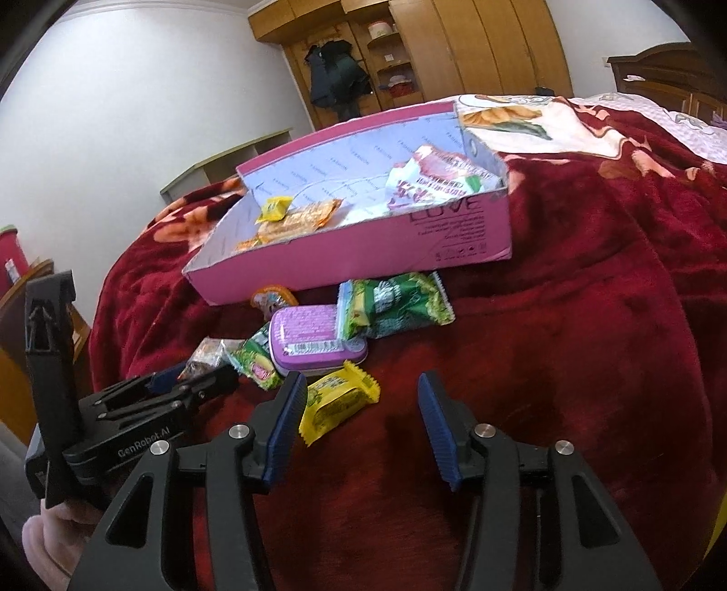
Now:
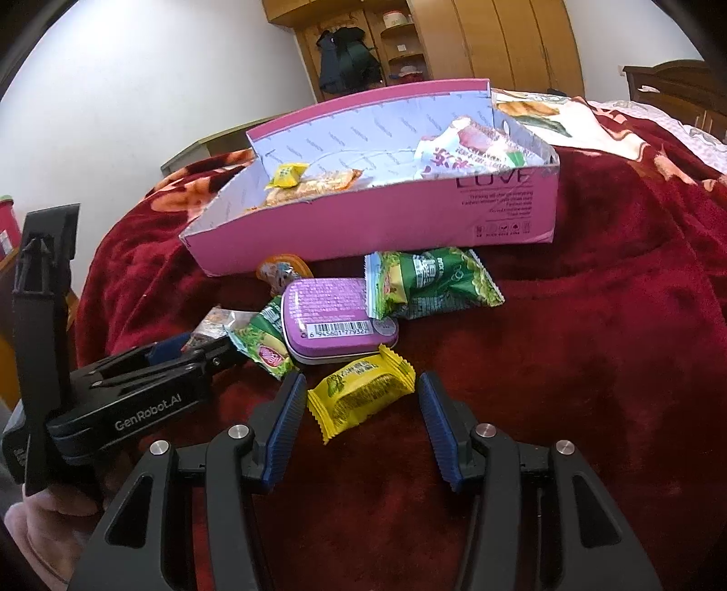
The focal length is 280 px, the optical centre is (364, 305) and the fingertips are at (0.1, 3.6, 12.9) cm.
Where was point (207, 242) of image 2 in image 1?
[206, 277]
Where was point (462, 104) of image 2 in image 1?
[431, 127]
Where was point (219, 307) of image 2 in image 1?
[210, 337]
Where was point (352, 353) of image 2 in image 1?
[327, 366]
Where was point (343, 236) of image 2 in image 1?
[322, 267]
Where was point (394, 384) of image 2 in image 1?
[362, 396]
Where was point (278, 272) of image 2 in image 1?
[268, 301]
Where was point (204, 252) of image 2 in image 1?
[204, 286]
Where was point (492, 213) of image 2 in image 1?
[447, 240]
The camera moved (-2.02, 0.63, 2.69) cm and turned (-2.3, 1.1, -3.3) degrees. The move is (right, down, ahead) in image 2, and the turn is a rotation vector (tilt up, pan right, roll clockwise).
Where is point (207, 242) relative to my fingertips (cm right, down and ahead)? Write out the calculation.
Same point in image 1: (206, 277)
Lens distortion: too large to triangulate
Depth ~ 18.9 cm
Right of the camera ~ -12.2 cm
Down from the camera ~ -4.8 cm
Offset = (right, down, depth) - fingertips = (-12.2, -4.8, 18.9) - (0.1, 3.6, 12.9) = (-12.3, -8.4, 6.0) cm
Would closing now pinch that exact spot? no
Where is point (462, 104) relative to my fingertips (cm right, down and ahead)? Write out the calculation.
Same point in image 1: (431, 127)
Lens distortion: too large to triangulate
Depth ~ 21.1 cm
Right of the camera ~ 9.6 cm
Down from the camera ~ -19.8 cm
Offset = (right, down, depth) - fingertips = (9.6, -19.8, 21.1) - (0.1, 3.6, 12.9) = (9.5, -23.4, 8.2) cm
Would closing now pinch that exact spot? no
